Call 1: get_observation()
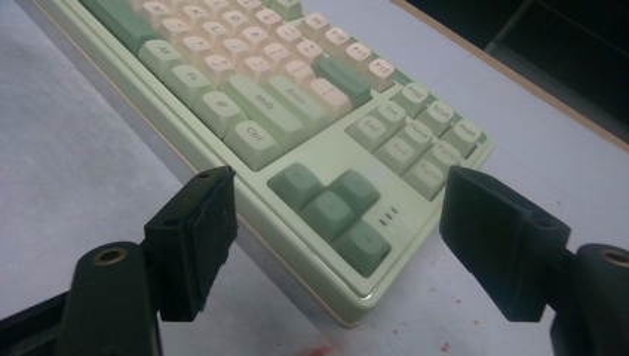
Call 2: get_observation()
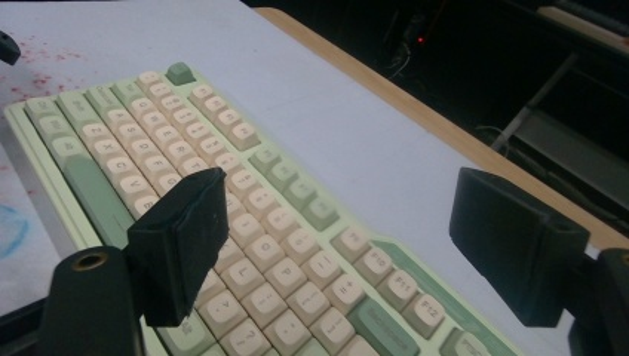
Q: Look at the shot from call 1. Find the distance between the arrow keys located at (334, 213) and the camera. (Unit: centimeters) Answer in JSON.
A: {"value_cm": 13.3}
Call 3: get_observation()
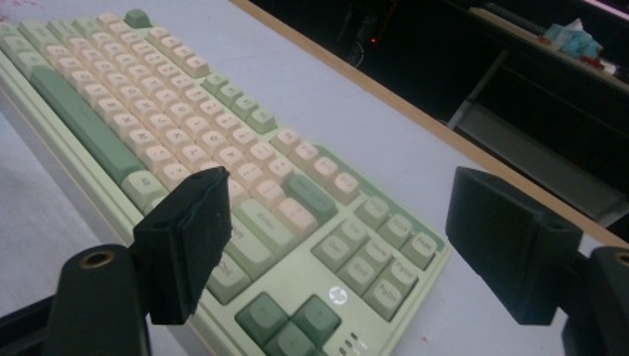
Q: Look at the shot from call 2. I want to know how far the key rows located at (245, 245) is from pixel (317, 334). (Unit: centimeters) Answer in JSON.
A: {"value_cm": 6.2}
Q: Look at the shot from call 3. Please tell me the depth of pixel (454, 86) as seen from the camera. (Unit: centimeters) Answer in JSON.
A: {"value_cm": 152.0}
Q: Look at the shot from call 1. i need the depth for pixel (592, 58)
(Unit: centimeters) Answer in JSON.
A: {"value_cm": 121.1}
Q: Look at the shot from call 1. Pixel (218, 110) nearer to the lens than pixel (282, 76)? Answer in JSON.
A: {"value": true}
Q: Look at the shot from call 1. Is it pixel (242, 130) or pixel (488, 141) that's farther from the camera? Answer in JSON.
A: {"value": "pixel (488, 141)"}
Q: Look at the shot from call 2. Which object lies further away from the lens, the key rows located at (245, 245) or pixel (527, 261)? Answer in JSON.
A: {"value": "key rows located at (245, 245)"}
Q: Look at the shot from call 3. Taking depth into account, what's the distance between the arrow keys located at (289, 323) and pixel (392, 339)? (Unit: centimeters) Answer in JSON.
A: {"value_cm": 5.6}
